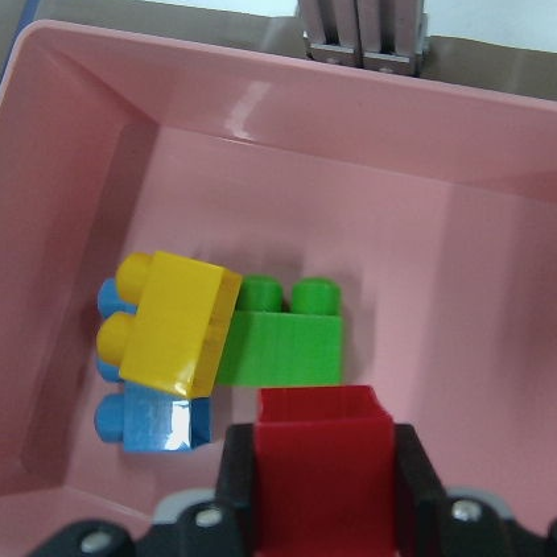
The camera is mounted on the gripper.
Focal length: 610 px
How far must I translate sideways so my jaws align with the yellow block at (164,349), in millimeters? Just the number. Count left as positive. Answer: 64
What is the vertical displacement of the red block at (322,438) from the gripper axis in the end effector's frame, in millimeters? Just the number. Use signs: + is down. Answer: -15
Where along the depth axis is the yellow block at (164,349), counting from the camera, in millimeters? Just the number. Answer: 286
